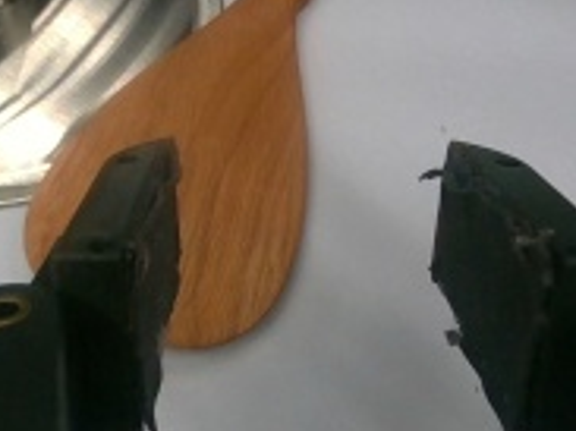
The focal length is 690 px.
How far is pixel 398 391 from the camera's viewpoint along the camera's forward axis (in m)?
0.186

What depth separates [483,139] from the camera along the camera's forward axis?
22.2 cm

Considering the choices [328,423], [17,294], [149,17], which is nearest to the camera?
[17,294]

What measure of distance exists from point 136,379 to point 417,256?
137 mm

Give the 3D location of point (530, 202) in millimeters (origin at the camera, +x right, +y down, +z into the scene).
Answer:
(29, -2, 85)

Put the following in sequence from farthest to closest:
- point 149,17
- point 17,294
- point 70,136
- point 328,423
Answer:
point 149,17, point 70,136, point 328,423, point 17,294

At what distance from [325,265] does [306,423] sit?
0.144ft

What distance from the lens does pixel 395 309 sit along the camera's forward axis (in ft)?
0.642

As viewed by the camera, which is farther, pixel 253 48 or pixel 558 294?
pixel 253 48

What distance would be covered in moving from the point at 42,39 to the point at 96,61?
0.86 inches

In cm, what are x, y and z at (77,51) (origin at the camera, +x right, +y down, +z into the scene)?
(-7.3, -5.6, 22.8)

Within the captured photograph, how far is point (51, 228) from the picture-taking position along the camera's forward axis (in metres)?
0.189

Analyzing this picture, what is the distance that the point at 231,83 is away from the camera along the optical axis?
0.219 meters

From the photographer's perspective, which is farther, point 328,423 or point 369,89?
point 369,89

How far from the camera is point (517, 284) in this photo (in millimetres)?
81

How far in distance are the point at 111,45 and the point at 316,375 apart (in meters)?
0.129

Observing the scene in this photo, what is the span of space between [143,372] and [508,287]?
44mm

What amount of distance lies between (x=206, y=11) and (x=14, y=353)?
0.638 ft

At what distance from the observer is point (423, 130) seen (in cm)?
22.3

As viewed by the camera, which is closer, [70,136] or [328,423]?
[328,423]

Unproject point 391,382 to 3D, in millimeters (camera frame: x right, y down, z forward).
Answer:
(27, 44, 187)

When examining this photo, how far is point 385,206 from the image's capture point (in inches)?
8.27

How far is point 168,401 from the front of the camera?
0.598 feet
